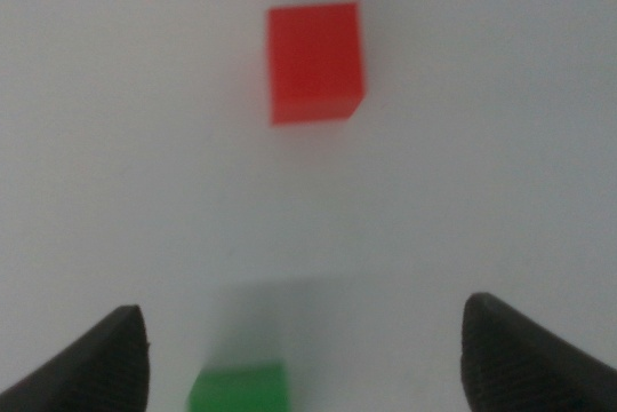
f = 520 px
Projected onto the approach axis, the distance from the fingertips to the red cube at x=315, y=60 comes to 181 millimetres.
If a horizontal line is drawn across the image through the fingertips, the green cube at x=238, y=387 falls below it.
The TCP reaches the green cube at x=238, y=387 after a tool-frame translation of 34 millimetres left, 121 millimetres down and 122 millimetres forward.
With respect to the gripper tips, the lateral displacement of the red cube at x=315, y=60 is 8 millimetres right.
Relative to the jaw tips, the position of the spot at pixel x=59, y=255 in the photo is higher.
